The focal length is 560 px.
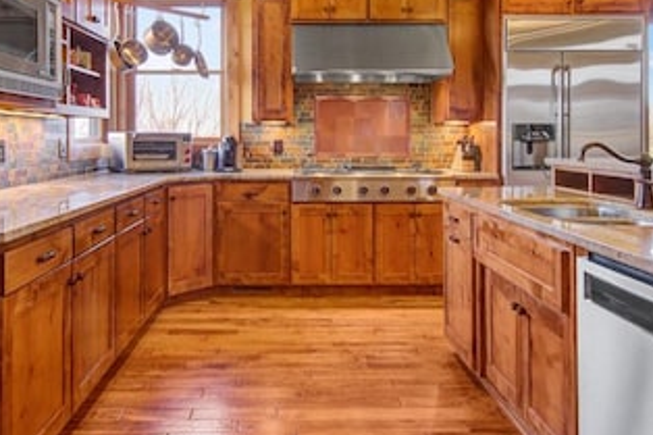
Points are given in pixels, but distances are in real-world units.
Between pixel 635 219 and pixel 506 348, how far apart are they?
2.27ft

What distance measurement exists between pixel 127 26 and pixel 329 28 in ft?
5.60

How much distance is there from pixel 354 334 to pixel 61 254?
6.28 ft

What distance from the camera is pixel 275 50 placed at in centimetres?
424

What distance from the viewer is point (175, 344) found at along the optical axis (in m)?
3.24

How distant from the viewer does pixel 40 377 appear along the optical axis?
1900 millimetres

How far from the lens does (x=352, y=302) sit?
409cm

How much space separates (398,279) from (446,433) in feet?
6.25

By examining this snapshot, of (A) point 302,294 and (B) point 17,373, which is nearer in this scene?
(B) point 17,373

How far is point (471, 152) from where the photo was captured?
14.9 ft

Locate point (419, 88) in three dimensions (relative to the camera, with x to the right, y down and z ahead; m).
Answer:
(0.78, -1.12, 4.70)

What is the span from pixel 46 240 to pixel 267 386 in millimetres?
1299

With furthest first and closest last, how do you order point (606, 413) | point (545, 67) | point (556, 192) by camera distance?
point (545, 67)
point (556, 192)
point (606, 413)

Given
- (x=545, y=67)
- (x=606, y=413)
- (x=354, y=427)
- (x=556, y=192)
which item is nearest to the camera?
(x=606, y=413)

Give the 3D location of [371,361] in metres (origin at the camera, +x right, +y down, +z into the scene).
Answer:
(0.23, 0.73, 3.05)

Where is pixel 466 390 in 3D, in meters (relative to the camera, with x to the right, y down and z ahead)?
(0.64, 0.77, 2.73)

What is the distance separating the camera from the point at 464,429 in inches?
94.3

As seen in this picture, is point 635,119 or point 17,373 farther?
point 635,119

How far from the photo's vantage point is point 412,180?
415cm

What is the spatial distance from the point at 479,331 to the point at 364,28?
8.41 feet

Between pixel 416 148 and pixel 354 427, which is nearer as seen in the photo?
pixel 354 427

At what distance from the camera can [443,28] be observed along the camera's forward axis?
4.26 meters

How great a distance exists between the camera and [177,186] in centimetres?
387
